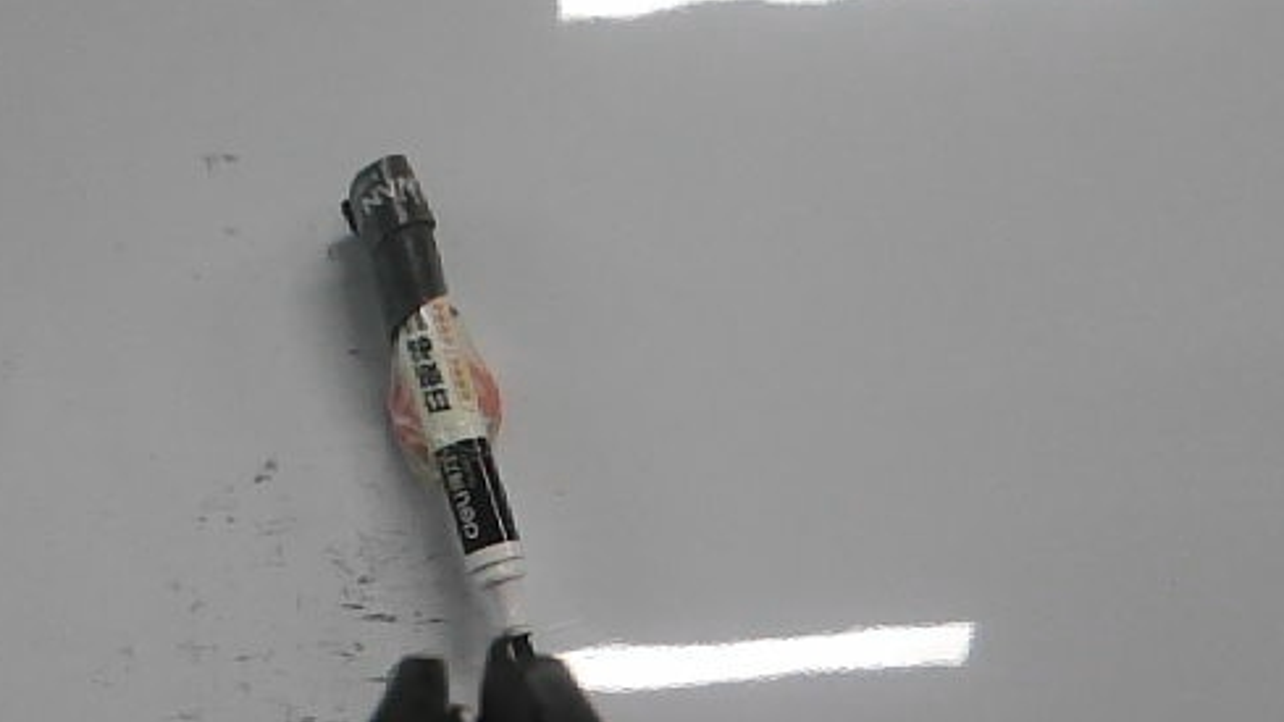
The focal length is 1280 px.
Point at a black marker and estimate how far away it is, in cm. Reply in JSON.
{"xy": [442, 403], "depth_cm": 32.7}
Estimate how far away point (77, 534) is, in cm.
34.4
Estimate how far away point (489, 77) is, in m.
0.375
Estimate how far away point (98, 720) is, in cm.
33.3
